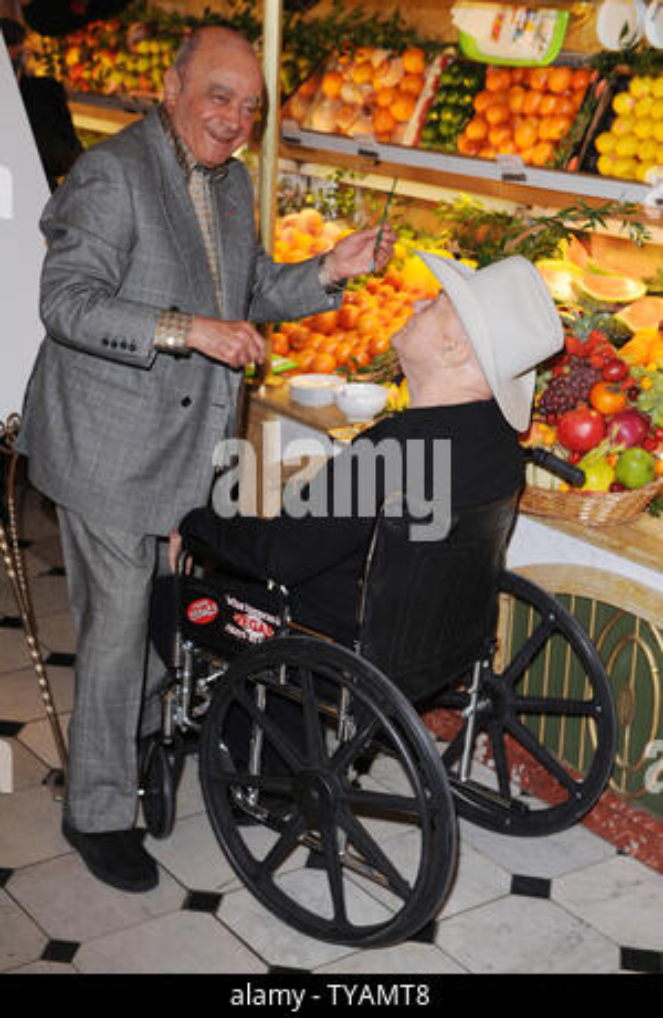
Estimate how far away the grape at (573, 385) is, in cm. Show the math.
Opposite edges: (583, 358), (554, 415)
Real span ≈ 17.5 cm
Span in the image = √((583 - 554)² + (415 - 358)²) = 64 px
Focal length ≈ 1250 px
Depth = focal length · real span / span in the image = 1250 · 17.5 / 64 = 341.8 cm
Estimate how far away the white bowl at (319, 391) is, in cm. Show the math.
Opposite edges: (288, 382), (344, 383)
Real span ≈ 18.0 cm
Span in the image = √((344 - 288)² + (383 - 382)²) = 56 px
Depth = focal length · real span / span in the image = 1250 · 18.0 / 56 = 401.8 cm
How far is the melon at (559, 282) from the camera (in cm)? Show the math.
Opposite edges: (562, 260), (562, 305)
Real span ≈ 14.4 cm
Span in the image = 305 - 260 = 45 px
Depth = focal length · real span / span in the image = 1250 · 14.4 / 45 = 400.0 cm
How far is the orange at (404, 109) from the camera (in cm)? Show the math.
Opposite edges: (401, 92), (401, 122)
Real span ≈ 10.9 cm
Span in the image = 122 - 92 = 30 px
Depth = focal length · real span / span in the image = 1250 · 10.9 / 30 = 454.2 cm
